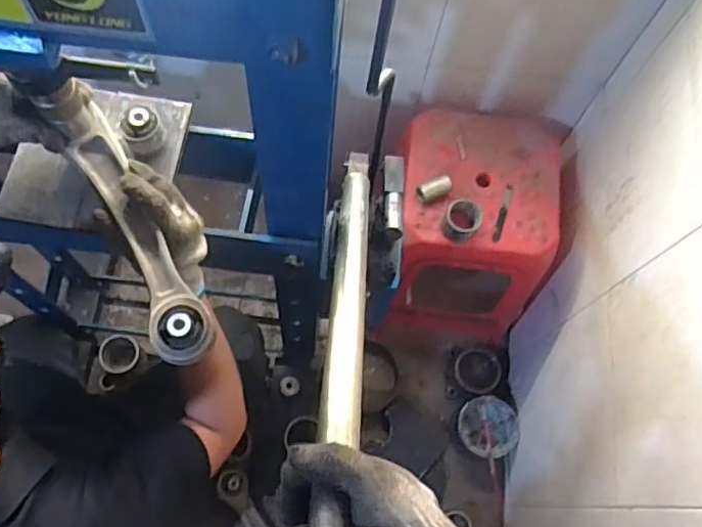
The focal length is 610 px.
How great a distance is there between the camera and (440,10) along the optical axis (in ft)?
3.182

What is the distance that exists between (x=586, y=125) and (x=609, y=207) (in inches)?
8.39

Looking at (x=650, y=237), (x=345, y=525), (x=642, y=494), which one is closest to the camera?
(x=345, y=525)

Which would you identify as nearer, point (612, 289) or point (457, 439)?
point (612, 289)

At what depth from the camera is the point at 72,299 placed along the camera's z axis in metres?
1.284

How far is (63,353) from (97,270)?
0.233 m

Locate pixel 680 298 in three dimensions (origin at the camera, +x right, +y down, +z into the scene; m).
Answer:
(0.397, 0.044, 0.753)

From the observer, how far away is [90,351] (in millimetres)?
1249

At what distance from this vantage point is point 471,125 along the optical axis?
43.02 inches

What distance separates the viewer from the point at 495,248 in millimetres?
1010

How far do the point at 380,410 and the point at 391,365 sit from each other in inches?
3.84

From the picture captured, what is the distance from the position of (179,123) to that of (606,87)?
70.7 centimetres

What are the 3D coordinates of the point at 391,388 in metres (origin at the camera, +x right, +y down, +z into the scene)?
(0.085, 0.265, 1.276)

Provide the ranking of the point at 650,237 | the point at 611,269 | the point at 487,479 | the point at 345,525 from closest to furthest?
the point at 345,525
the point at 650,237
the point at 611,269
the point at 487,479

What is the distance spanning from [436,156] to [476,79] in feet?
0.521

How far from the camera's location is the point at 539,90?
1.102 m

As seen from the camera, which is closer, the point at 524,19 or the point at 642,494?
the point at 642,494

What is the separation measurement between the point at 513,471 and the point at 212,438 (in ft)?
2.312

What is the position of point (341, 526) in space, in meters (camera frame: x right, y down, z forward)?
(-0.006, 0.169, 0.381)

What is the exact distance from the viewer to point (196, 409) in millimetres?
739

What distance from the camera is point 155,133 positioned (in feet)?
2.339

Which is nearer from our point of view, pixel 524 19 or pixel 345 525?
pixel 345 525

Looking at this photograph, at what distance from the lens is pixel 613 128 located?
3.270 ft
